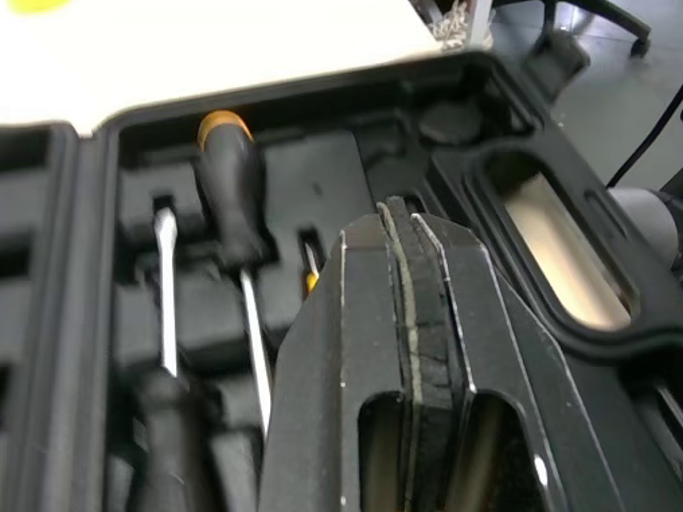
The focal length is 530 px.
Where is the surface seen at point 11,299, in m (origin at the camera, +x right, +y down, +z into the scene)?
(-0.113, 0.015, 0.186)

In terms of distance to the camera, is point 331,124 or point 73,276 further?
point 331,124

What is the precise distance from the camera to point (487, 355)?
60 mm

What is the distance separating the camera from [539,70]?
0.797 feet

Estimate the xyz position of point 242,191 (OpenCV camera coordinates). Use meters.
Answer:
(-0.037, -0.024, 0.200)

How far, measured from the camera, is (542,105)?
0.767 feet

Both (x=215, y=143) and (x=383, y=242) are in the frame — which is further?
(x=215, y=143)

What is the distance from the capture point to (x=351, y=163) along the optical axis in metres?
0.220

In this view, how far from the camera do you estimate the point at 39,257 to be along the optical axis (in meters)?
0.187

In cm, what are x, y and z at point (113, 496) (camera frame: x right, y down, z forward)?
(-5.9, 6.3, 14.0)

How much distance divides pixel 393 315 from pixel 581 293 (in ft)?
0.477

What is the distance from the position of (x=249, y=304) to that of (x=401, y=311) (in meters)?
0.122

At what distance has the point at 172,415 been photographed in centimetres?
15.4

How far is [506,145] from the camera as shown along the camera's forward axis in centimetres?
21.8

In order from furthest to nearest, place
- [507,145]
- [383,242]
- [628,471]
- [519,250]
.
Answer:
[507,145], [519,250], [628,471], [383,242]

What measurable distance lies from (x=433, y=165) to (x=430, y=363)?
170mm

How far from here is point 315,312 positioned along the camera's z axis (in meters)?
0.068

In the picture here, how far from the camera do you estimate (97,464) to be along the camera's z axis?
5.69 inches

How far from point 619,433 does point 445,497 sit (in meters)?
0.113

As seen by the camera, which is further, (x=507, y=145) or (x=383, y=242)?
(x=507, y=145)

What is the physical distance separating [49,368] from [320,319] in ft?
0.418

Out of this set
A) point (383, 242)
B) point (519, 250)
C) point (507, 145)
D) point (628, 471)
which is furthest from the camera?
point (507, 145)

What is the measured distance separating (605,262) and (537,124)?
74mm
